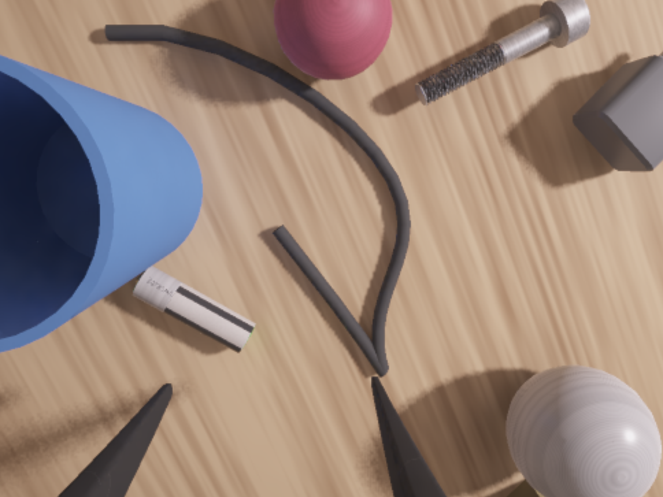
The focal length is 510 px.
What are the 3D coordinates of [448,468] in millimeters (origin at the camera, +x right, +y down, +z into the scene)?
(55, 104, 240)

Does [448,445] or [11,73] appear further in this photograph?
[448,445]

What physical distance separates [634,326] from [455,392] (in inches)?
3.44

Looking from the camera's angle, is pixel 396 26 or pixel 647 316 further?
pixel 647 316

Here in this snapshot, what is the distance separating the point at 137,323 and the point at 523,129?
0.608 ft

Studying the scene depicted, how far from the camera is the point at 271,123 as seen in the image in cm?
21.0

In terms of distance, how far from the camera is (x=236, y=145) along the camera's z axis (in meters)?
0.211

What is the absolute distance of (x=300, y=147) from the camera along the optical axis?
8.37 inches

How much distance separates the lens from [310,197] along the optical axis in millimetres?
216

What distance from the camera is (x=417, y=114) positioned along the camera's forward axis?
0.213 meters

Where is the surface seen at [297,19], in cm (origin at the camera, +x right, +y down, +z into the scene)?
(-1.1, -7.6, 16.9)

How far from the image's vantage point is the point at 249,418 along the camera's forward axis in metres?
0.230

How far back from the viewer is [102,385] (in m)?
0.224

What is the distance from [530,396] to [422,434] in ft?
0.184

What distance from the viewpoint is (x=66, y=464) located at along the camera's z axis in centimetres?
22.9

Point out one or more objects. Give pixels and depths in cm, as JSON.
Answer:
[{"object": "bolt", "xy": [552, 26], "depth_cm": 19.6}, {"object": "mug", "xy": [62, 199], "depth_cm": 20.7}, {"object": "ball", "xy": [584, 438], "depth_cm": 18.4}, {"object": "charger", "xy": [636, 112], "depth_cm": 19.3}, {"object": "battery", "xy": [193, 308], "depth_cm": 20.7}]

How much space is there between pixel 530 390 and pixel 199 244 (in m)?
0.150

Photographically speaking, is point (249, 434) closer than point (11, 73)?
No
